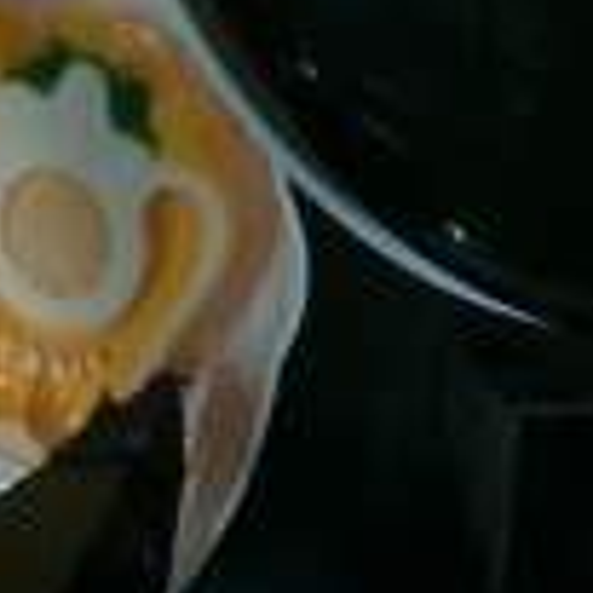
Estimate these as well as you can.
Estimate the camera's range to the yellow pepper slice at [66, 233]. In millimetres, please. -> 123 mm
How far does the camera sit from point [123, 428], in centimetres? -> 11.9 cm
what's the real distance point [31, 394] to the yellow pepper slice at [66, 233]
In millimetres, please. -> 19 mm
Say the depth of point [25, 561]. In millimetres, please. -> 88 mm
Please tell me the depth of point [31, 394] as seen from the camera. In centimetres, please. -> 12.9 cm
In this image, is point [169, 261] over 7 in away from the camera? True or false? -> false
